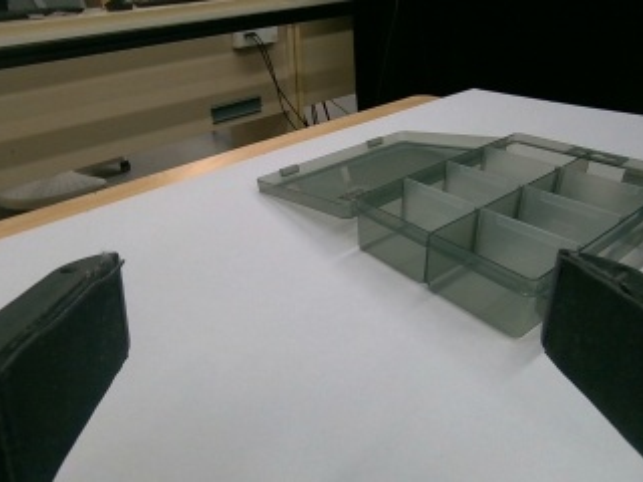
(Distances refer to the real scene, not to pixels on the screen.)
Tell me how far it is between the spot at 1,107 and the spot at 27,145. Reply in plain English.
My estimate is 0.117 metres.
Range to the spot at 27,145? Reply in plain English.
It's roughly 1.165 metres from the lens.
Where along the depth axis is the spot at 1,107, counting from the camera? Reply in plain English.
The spot at 1,107 sits about 1.087 metres away.
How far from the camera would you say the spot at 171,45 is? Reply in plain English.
It's 1.300 metres away.
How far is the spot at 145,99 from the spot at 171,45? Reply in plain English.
Roughly 0.183 metres in a straight line.
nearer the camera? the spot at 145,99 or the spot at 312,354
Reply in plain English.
The spot at 312,354 is closer.
